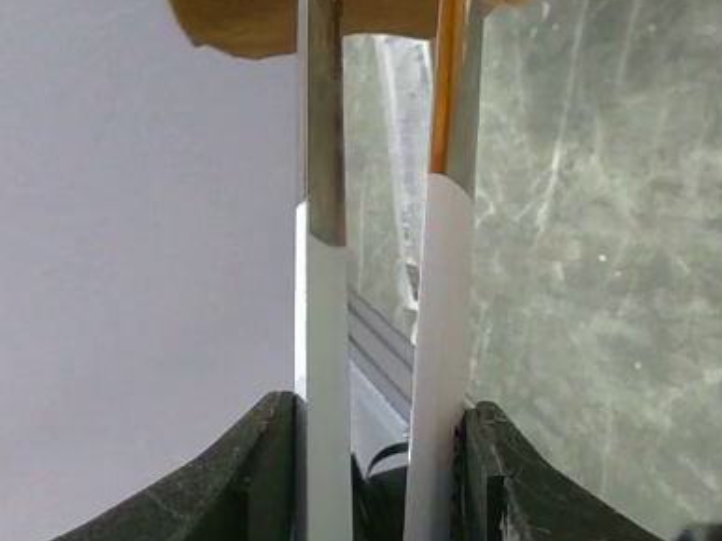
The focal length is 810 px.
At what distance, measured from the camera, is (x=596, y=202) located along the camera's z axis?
1.031 ft

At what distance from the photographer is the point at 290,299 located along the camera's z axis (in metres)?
0.680

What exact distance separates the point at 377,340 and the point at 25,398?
0.898 ft

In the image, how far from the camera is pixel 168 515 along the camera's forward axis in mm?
91

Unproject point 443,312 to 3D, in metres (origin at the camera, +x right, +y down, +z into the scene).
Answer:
(0.014, 0.007, 0.138)

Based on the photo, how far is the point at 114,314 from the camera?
2.088 ft

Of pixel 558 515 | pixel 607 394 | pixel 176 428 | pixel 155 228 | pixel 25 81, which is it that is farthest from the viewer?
pixel 176 428

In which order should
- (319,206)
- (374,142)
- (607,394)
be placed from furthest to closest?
(374,142)
(607,394)
(319,206)

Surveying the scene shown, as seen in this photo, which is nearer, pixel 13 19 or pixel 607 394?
pixel 607 394

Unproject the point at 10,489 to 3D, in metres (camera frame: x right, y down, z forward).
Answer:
(-0.274, 0.172, 0.643)

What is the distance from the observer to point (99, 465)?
26.10 inches

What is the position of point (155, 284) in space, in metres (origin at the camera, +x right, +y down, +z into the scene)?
(-0.158, 0.012, 0.640)

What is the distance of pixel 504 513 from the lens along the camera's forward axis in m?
0.091

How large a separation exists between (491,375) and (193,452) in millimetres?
344

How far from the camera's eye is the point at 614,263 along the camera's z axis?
30.9 cm

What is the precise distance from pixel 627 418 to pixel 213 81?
419mm

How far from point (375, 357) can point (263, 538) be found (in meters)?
0.503

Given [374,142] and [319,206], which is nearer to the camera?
[319,206]

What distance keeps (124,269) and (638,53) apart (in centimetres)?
45.4

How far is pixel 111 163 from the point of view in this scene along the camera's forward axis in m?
0.608

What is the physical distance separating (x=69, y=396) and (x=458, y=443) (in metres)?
0.565

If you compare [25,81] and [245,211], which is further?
[245,211]

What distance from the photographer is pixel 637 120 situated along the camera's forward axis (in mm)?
283
